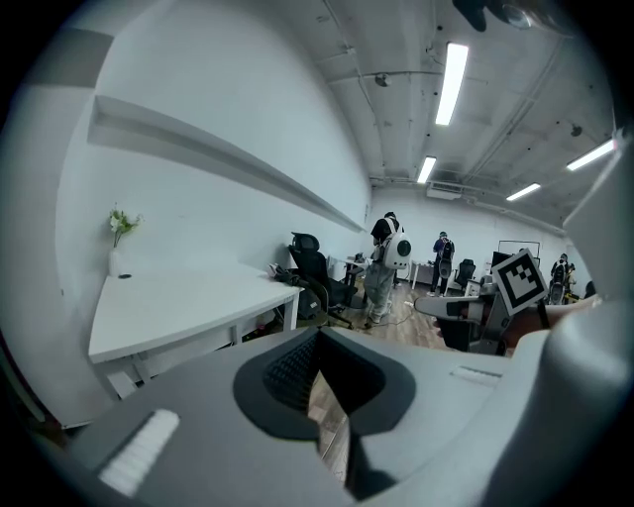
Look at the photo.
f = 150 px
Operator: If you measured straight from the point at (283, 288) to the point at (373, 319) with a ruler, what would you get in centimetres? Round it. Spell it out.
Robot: One hundred sixty-four centimetres
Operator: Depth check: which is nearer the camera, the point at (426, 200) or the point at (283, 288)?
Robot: The point at (283, 288)
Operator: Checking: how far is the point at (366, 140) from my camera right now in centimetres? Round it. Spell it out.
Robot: Two hundred sixty centimetres
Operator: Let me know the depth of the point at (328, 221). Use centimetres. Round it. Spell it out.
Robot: Two hundred thirty-five centimetres
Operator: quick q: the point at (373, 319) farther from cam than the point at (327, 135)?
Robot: Yes
